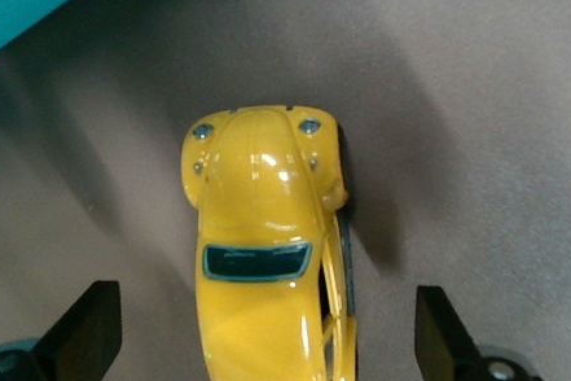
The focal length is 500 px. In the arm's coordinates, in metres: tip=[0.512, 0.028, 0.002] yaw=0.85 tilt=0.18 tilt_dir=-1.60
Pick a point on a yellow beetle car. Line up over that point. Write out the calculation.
Yellow beetle car: pixel (260, 166)
Going straight down, the gripper lands at: (269, 313)
Gap right in the image ≈ 0.003 m
Gap up in the image ≈ 0.054 m
Image right, in the arm's axes = (cos(yaw), sin(yaw)) = (cos(0.85), sin(0.85)) = (0.660, 0.751)
Image up, in the arm's axes = (-sin(yaw), cos(yaw)) = (-0.751, 0.660)
Move = gap right × image right + gap up × image up = 0.003 × (0.660, 0.751) + 0.054 × (-0.751, 0.660) = (-0.039, 0.038) m
Target = tip + move = (0.512, 0.028) + (-0.039, 0.038) = (0.473, 0.066) m
Length of the move = √((-0.039)² + 0.038²) = 0.054 m
Already lined up (within 0.02 m)? 0.054 ≥ 0.02, so no
